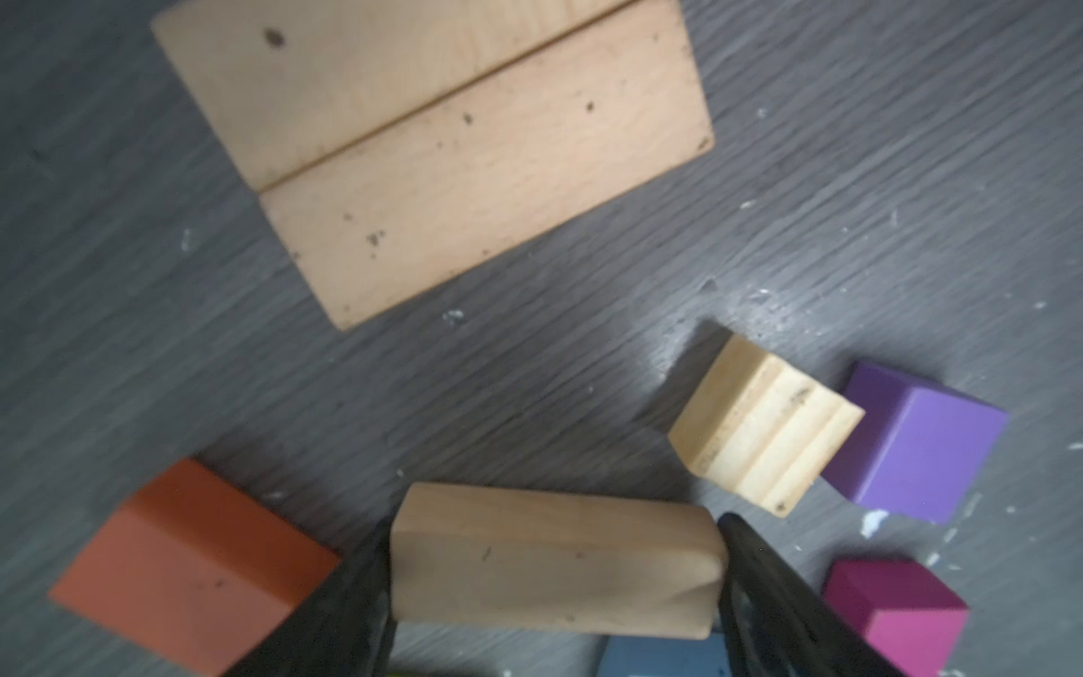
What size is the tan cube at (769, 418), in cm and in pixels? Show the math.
Real size ≈ 2.9 cm
Edge pixels: (725, 490), (799, 370)
Size in the image = √((799 - 725)² + (490 - 370)²) = 141 px
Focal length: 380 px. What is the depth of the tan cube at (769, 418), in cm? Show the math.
Distance = focal length × real size / size in the image = 380 × 2.9 / 141 = 7.8 cm
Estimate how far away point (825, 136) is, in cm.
8.2
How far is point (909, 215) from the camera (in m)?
0.088
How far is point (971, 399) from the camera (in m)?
0.086
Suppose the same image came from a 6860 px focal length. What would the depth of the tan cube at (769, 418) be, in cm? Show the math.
Distance = focal length × real size / size in the image = 6860 × 2.9 / 141 = 141.1 cm
